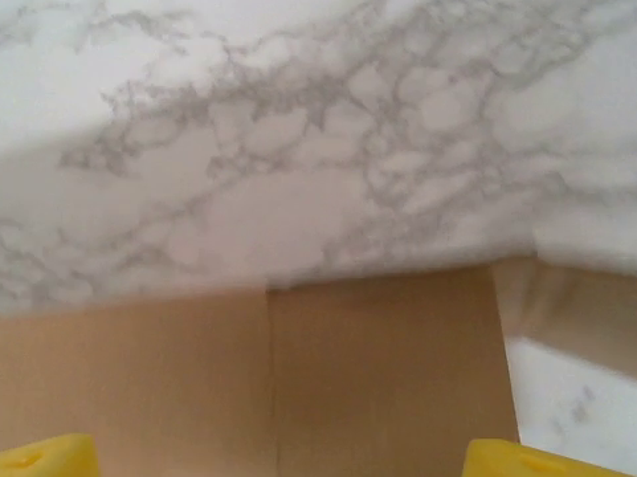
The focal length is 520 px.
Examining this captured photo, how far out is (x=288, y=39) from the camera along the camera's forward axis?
0.309 metres

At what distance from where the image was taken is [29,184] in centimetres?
34.8

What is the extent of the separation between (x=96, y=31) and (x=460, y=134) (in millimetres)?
258

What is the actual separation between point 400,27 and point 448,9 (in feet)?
0.083

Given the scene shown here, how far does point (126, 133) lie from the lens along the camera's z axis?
0.331m

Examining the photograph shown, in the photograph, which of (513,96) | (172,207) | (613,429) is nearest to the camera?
(613,429)

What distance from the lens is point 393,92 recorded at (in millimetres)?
284

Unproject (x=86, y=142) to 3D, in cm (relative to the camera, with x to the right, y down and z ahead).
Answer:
(-15.5, -6.4, 34.0)

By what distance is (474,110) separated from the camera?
0.270 metres

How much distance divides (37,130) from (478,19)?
29.3 cm

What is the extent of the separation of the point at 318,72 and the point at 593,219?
0.160 meters

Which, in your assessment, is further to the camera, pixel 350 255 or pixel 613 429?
pixel 350 255

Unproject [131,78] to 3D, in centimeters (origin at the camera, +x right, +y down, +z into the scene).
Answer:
(-12.3, -10.5, 33.8)

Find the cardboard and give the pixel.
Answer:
(186, 376)

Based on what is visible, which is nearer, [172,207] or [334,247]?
[334,247]

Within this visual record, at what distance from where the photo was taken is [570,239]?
246 millimetres

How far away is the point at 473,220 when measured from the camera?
259 millimetres

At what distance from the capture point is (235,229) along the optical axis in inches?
11.62
